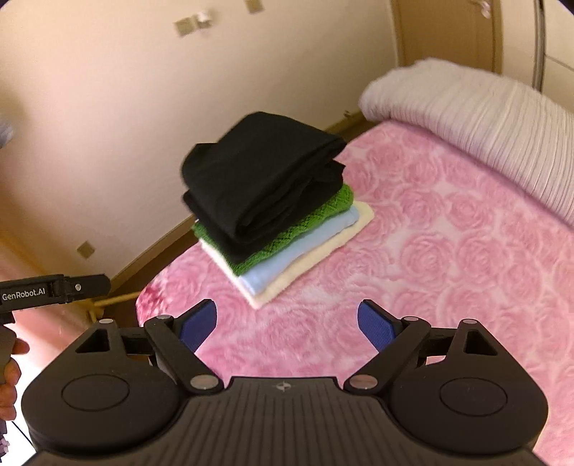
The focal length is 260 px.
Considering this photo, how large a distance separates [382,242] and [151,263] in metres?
1.39

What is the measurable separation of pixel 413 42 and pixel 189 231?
2.08m

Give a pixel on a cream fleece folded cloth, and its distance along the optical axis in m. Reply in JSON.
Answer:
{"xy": [316, 258], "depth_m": 0.515}

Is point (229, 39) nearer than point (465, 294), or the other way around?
point (465, 294)

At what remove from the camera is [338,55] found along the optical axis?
1.38 metres

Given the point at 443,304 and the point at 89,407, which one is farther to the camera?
the point at 443,304

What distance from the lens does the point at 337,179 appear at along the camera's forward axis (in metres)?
0.45

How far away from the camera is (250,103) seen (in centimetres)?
131.2

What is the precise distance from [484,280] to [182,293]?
63.0 centimetres

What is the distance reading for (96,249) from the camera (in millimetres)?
1230

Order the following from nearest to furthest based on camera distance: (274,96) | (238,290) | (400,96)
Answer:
1. (238,290)
2. (400,96)
3. (274,96)

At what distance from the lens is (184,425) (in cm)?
4.3

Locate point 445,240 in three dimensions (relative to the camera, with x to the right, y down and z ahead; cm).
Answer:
(34.2, -1.3, 50.0)

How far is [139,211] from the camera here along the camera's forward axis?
1.29 meters

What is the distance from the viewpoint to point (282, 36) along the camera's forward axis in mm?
1145

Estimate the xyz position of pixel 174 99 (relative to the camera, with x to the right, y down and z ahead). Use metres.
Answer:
(-0.518, -0.703, 1.075)

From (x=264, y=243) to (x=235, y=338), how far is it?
18.8 centimetres

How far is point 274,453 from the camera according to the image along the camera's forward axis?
0.04 metres
